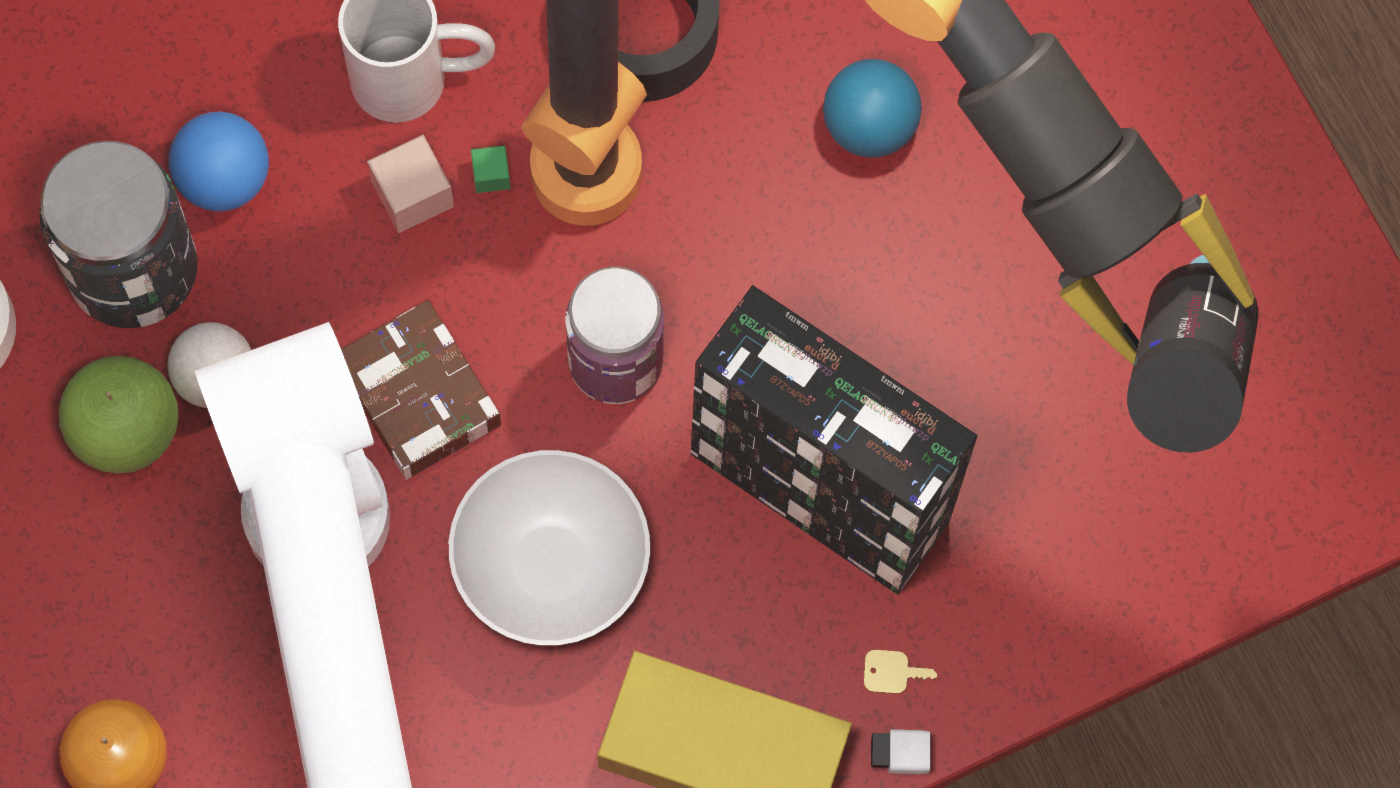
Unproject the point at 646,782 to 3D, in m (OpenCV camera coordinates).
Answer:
(-0.034, 0.250, 2.267)

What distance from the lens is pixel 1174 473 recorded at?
234.1cm

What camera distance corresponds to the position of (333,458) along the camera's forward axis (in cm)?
193.4

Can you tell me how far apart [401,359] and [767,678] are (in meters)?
0.321

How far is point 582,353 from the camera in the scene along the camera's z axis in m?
2.263

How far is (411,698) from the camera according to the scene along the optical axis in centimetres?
228.7

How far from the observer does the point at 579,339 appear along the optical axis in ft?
7.389

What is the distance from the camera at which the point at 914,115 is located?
2.361 m

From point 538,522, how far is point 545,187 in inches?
8.91

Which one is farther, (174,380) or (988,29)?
(174,380)

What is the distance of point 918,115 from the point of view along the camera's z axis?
7.763 feet

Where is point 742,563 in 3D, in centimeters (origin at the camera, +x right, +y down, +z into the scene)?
(2.8, 11.2, 231.7)

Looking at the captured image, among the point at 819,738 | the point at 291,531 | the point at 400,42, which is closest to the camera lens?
the point at 291,531

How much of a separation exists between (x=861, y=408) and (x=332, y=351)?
0.369 meters

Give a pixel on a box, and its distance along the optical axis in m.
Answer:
(827, 439), 2.131 m

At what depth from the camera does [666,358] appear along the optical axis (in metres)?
2.358

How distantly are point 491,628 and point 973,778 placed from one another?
95.3cm

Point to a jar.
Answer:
(615, 335)

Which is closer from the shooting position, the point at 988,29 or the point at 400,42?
the point at 988,29
